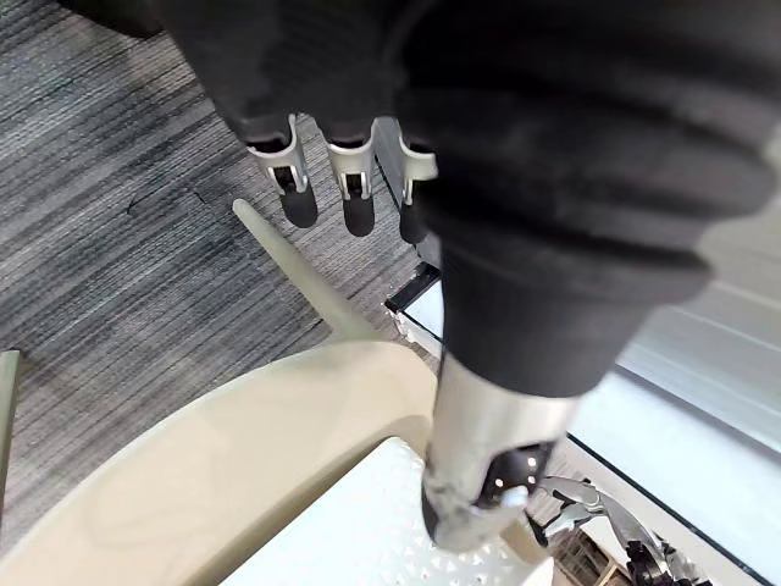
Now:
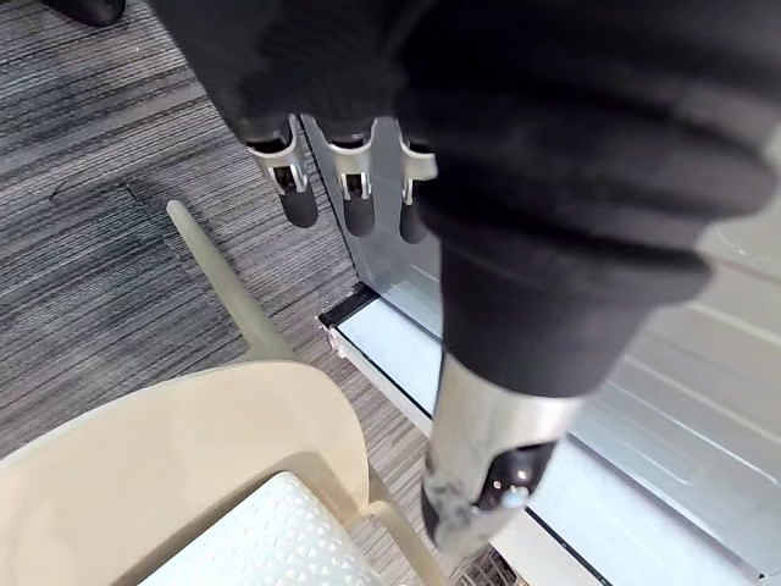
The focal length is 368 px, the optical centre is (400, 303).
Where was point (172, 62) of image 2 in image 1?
hidden
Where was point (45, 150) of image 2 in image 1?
[117, 164]
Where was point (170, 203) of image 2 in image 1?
[235, 202]
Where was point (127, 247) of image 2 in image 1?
[202, 250]
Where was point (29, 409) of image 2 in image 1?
[135, 412]
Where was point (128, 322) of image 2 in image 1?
[211, 323]
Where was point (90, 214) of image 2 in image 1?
[165, 221]
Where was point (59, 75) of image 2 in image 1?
[119, 86]
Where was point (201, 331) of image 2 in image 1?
[277, 326]
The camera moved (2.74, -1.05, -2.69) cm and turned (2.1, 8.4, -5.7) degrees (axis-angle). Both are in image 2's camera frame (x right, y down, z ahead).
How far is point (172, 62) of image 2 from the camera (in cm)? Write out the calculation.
Same point in image 1: hidden, so can't triangulate
Depth by eye ~ 45.2 cm
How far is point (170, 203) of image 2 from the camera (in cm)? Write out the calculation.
Same point in image 1: (235, 202)
Lens distortion: small
With the camera's turn undone = (235, 202) rotated by (-2.1, -8.4, 5.7) degrees = (179, 189)
Shift in y = 189 - 203 = -14 px
Pixels from centre = 189 - 303 = -114 px
Depth = (focal length * move down - pixels from centre * move ahead) / shift = (368 * (-1.05) - (-114) * (-2.69)) / (-14) = (-386.4 - 306.66) / (-14) = -693.06 / (-14) = 49.5 cm
